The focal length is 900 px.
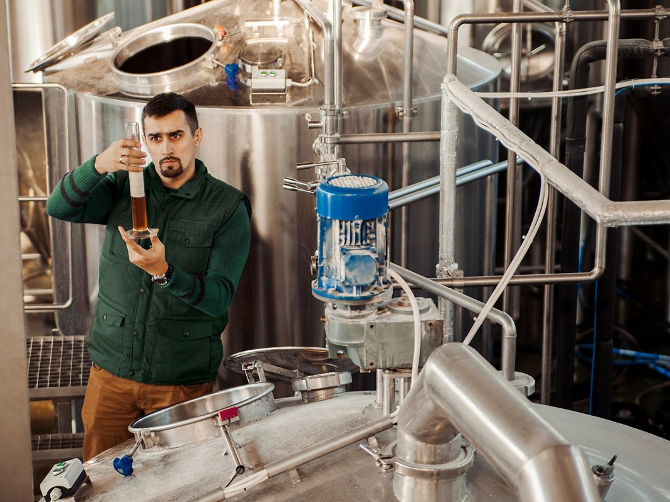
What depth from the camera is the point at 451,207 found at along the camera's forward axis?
2.05 metres

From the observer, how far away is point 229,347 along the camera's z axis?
360 centimetres

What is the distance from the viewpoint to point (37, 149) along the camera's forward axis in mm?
4820

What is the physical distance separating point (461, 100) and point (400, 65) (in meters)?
1.84

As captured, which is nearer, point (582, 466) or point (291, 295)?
point (582, 466)

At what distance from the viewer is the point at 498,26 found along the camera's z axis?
5.23 meters

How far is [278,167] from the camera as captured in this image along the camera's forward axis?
135 inches

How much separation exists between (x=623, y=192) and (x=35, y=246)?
3.82m

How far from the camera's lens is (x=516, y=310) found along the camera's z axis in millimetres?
4273

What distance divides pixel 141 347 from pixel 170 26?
1709 mm

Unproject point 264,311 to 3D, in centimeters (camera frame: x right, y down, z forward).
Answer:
(-28, 24, 356)

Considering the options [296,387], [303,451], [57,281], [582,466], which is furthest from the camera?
[57,281]

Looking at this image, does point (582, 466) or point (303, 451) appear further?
point (303, 451)

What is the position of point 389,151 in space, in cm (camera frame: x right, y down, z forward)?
(21, -39, 352)

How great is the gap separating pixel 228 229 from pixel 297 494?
1142mm

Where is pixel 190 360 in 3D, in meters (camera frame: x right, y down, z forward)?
(-0.46, 0.35, 2.83)

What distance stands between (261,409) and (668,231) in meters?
4.74

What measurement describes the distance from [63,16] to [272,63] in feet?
5.76

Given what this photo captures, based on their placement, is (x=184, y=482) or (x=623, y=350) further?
(x=623, y=350)

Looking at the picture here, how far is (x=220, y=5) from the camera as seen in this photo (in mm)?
4034

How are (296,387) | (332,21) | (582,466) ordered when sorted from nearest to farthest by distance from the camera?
(582,466), (296,387), (332,21)

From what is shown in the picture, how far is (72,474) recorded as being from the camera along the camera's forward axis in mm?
2012

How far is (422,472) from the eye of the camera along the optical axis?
169 cm
